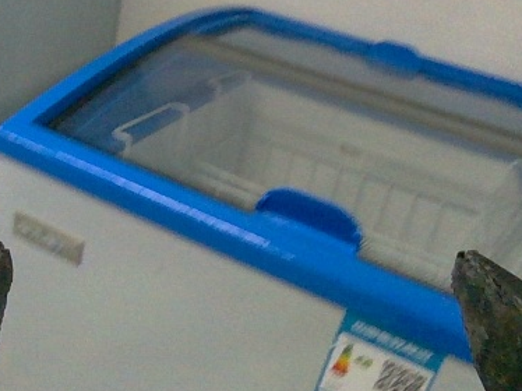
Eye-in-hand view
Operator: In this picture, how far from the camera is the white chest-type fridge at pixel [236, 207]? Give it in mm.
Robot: 411
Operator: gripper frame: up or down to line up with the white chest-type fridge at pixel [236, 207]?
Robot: down
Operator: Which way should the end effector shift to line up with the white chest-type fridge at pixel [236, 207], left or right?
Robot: right
